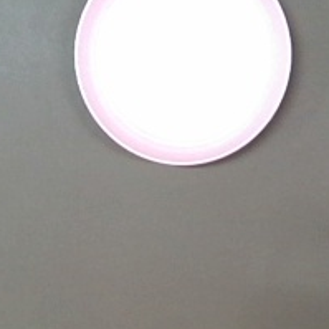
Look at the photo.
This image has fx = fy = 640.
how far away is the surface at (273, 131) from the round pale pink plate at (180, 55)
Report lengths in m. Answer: 0.114 metres
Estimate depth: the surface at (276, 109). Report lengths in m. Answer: 0.591 metres
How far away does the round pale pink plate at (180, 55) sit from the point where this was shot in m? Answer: 0.614 metres
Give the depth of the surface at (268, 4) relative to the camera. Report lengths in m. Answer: 0.587 metres
